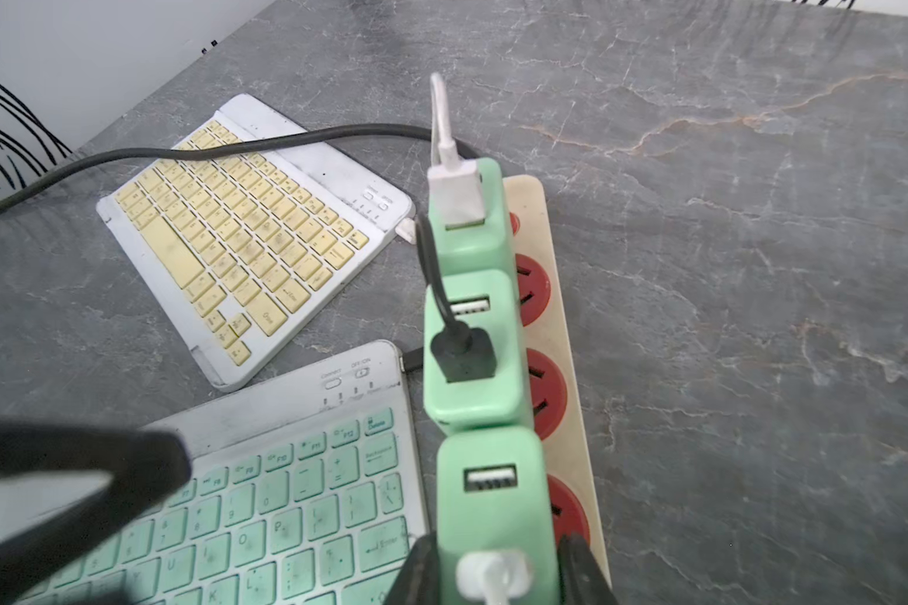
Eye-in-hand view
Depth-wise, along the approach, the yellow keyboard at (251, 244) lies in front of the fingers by 19.0 centimeters.
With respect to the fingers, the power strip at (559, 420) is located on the right.
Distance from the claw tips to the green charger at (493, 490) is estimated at 1.9 centimeters.
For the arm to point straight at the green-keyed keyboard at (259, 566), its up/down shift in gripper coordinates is 6.7 centimeters down.
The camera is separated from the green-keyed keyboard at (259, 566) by 16.4 centimeters.
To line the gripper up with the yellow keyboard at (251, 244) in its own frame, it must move 2.1 centimeters up.
